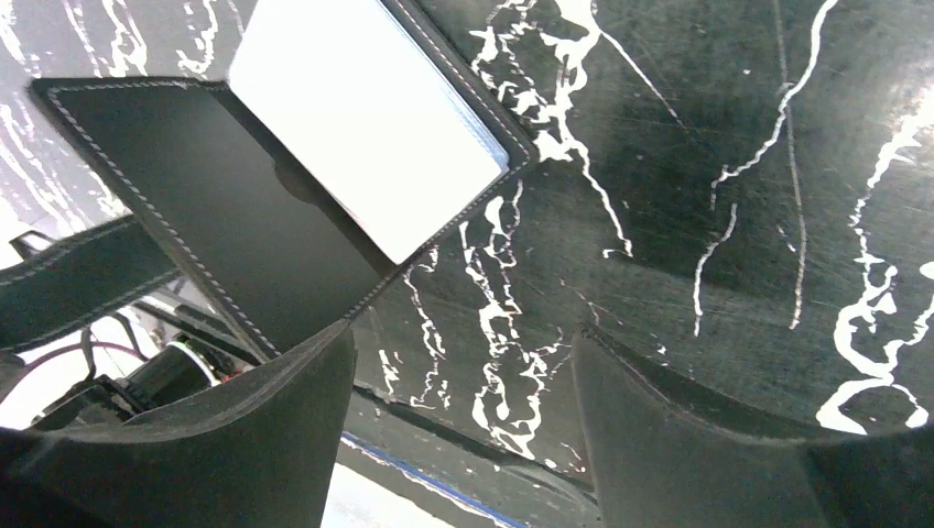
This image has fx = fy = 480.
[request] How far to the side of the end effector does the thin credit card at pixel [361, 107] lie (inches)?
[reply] It's 1.1 inches to the left.
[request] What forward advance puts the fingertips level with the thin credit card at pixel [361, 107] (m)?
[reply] 0.070 metres more.
